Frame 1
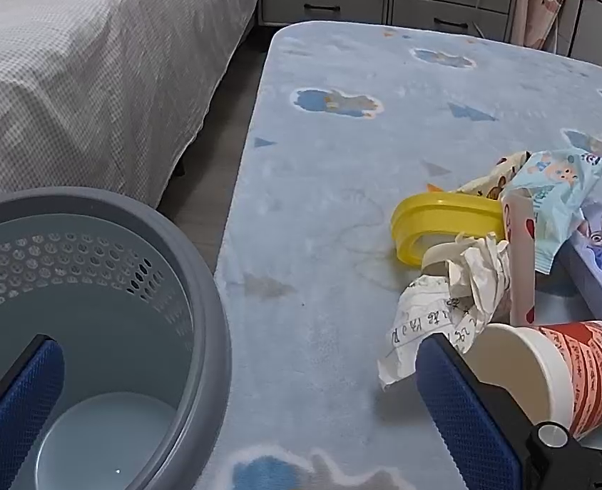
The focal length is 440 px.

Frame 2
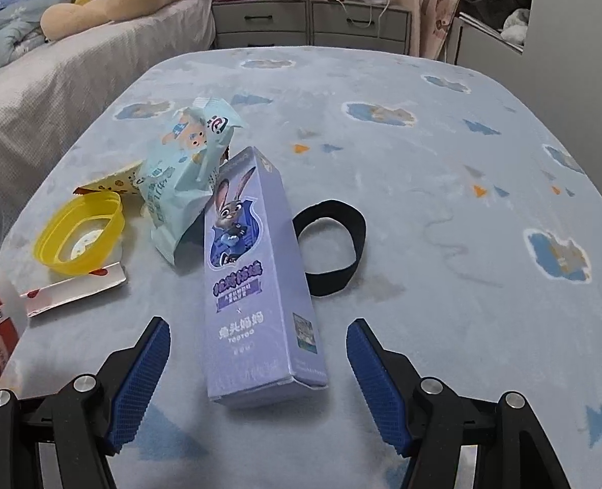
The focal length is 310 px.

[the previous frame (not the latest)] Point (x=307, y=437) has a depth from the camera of 0.189 m.
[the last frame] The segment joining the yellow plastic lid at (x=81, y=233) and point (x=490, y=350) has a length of 0.295 m.
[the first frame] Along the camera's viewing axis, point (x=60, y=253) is 0.302 m out.
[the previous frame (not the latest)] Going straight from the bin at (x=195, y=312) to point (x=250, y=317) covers 0.036 m.
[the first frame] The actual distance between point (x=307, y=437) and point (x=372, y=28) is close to 0.568 m.
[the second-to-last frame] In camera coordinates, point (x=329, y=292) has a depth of 0.250 m.
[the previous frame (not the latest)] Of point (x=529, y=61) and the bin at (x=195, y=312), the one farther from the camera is point (x=529, y=61).
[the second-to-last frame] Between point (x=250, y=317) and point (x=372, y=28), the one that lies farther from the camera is point (x=372, y=28).
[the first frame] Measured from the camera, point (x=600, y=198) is 0.331 m away.
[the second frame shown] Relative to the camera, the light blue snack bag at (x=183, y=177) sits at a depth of 0.172 m.
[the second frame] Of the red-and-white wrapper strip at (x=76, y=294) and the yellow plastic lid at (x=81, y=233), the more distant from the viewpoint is the yellow plastic lid.
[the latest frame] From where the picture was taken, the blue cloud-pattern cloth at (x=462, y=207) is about 0.234 m away.
